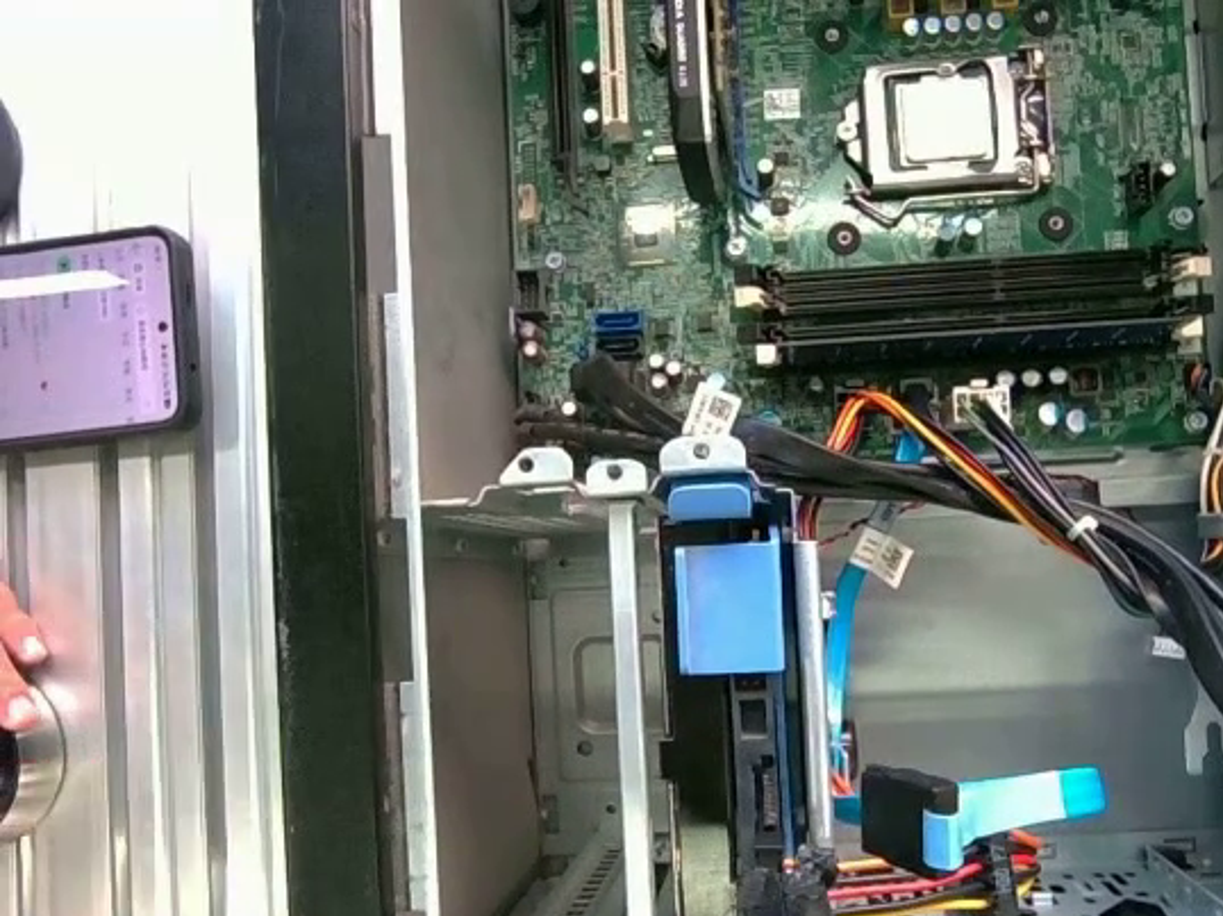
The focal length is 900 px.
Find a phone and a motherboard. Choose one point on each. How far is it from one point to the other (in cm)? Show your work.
Phone: pixel (98, 307), depth ≈ 34.3 cm
Motherboard: pixel (933, 203), depth ≈ 31.9 cm
Gap across the image ≈ 31.7 cm
Depth gap = 34.3 − 31.9 = 2.4 cm
Total distance = √(gap across the image² + depth gap²) = √(31.7² + 2.4²) = 31.8 cm
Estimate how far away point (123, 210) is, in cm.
35.5
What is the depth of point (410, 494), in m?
0.175
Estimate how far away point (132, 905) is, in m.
0.352
